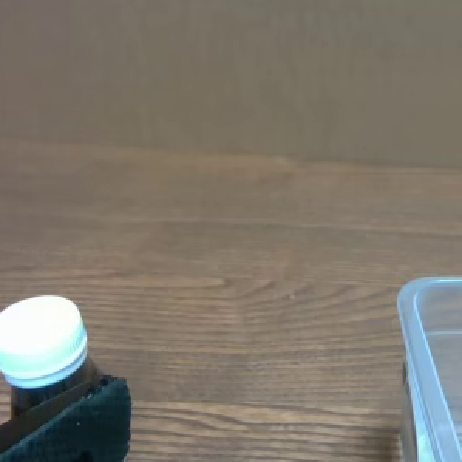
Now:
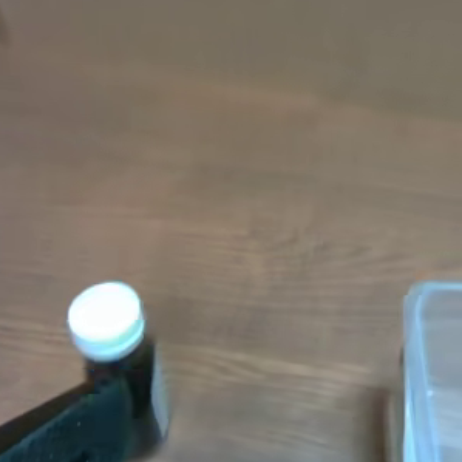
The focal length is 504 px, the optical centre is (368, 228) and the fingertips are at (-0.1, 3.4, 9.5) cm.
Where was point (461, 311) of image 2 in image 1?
out of view
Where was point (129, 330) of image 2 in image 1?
[66, 347]
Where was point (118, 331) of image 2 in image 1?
[52, 349]
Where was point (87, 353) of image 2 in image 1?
[14, 379]
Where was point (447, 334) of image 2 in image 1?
[453, 343]
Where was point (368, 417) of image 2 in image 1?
[373, 461]
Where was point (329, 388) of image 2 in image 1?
[323, 434]
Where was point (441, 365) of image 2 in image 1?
[452, 385]
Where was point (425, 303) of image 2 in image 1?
[423, 301]
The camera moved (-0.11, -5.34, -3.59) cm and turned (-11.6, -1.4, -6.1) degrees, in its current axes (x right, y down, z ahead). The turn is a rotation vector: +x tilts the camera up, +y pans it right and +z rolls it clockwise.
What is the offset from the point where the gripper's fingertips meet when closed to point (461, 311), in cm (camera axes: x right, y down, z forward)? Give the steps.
Same point in image 1: out of view, so can't triangulate
Depth ~ 30.6 cm
Right of the camera = (x - centre x) * depth / focal length = (461 - 368) * 30.6 / 504 = 5.6 cm
Down from the camera = (y - centre y) * depth / focal length = (311 - 228) * 30.6 / 504 = 5.0 cm
Offset = (right, down, depth) - fingertips = (5.6, 5.0, 30.6) - (-0.1, 3.4, 9.5) = (5.7, 1.6, 21.1) cm
Would the fingertips close on that exact spot? no
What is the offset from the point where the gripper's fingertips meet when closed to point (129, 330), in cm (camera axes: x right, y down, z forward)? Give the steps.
Same point in image 1: (66, 347)
Lens distortion: small
With the camera's turn undone = (66, 347) rotated by (11.6, 1.4, 6.1) degrees = (83, 211)
Disparity in y = 211 - 330 = -119 px
Pixels from centre = 211 - 228 = -17 px
Depth = (focal length * move down - pixels from centre * move ahead) / disparity = (504 * (-5.34) - (-17) * (-3.59)) / (-119) = (-2691.36 - 61.03) / (-119) = -2752.39 / (-119) = 23.1 cm
Right of the camera = (x - centre x) * depth / focal length = (129 - 368) * 23.1 / 504 = -11.0 cm
Down from the camera = (y - centre y) * depth / focal length = (330 - 228) * 23.1 / 504 = 4.7 cm
Offset = (right, down, depth) - fingertips = (-11.0, 4.7, 23.1) - (-0.1, 3.4, 9.5) = (-10.9, 1.3, 13.6) cm
Would the fingertips close on that exact spot? no
